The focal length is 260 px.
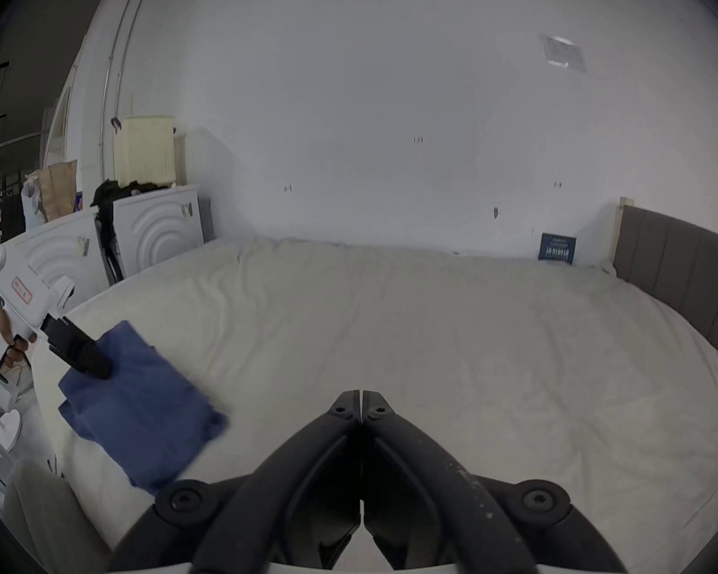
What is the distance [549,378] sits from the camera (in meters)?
0.32

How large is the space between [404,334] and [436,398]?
16.3 centimetres

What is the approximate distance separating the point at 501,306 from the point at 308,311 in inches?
17.86

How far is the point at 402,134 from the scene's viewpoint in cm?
93.6

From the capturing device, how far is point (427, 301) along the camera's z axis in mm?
586

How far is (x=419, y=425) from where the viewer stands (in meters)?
0.29

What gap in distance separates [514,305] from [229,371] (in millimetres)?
625

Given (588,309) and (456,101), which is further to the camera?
(456,101)

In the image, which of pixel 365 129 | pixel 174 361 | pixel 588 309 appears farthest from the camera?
pixel 365 129

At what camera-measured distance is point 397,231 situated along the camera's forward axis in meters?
1.10

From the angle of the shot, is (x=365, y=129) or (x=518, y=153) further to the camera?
(x=365, y=129)

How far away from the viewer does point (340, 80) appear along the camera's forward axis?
2.981ft

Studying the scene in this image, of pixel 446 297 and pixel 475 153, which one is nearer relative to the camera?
pixel 446 297

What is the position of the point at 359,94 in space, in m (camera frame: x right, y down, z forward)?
(-0.004, -0.847, 0.915)

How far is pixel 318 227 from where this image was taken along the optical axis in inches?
48.24

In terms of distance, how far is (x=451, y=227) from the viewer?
40.24 inches

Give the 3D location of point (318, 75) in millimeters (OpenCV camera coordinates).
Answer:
(-197, -994, 924)

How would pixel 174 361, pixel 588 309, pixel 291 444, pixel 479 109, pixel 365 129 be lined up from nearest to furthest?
1. pixel 291 444
2. pixel 174 361
3. pixel 588 309
4. pixel 479 109
5. pixel 365 129

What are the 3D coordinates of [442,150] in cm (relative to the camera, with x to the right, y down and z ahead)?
(33.9, -55.8, 91.3)

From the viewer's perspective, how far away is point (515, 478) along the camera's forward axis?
197mm

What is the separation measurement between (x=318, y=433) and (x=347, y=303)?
0.52 m

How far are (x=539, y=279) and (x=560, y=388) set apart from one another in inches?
20.19

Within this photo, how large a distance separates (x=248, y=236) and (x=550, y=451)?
142.4 centimetres
